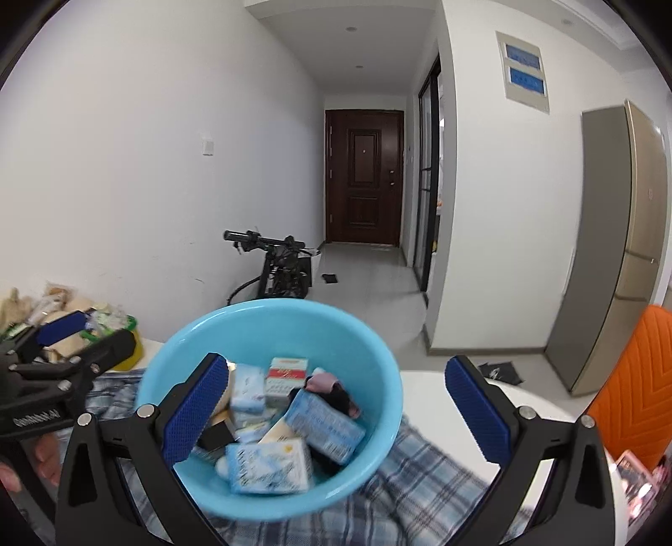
### Tell which is farther away: the spot at x=263, y=241 or the spot at x=326, y=366.
The spot at x=263, y=241 lies farther out.

### Tell me the distance from the viewpoint to the spot at x=225, y=278.
It's roughly 1.43 m from the lens.

### The spot at x=350, y=129 and the spot at x=393, y=73: which one is nearer to the camera?
I'd say the spot at x=393, y=73.

### Camera-to-spot at x=202, y=214 range?
Estimated at 1.15 m.

### i need the depth for the spot at x=392, y=228
I'd say 3.98 m.

